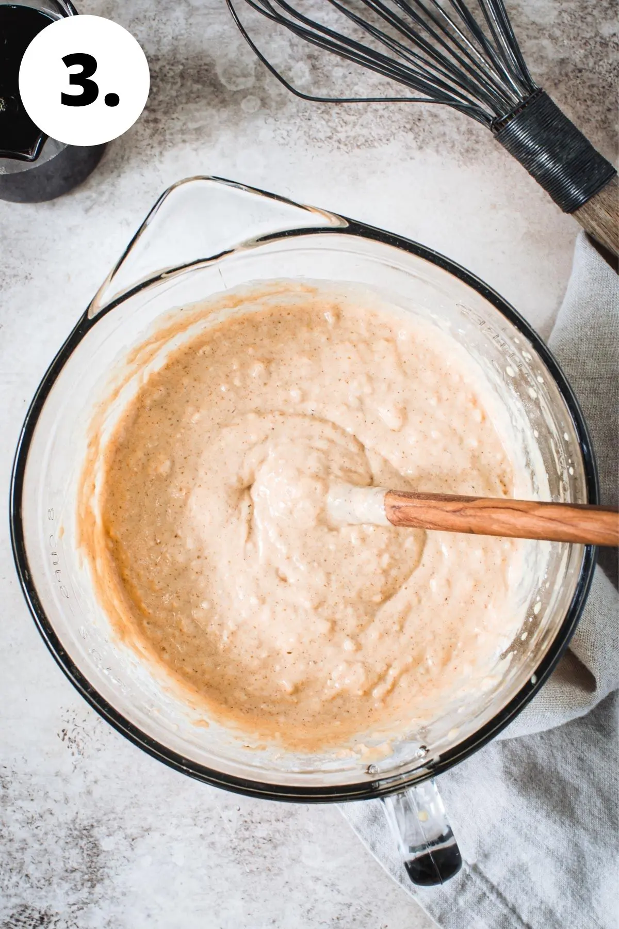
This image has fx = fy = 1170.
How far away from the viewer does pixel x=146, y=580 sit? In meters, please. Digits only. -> 0.477
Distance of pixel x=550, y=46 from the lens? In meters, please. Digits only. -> 0.513
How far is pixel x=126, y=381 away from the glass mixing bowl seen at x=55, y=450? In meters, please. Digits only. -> 0.044
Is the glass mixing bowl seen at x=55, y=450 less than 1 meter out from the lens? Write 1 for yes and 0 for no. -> 1
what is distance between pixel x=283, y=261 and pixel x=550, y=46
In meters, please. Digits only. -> 0.163
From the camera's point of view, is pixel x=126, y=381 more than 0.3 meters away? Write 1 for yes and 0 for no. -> 1
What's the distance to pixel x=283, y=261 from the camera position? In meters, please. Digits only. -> 0.462
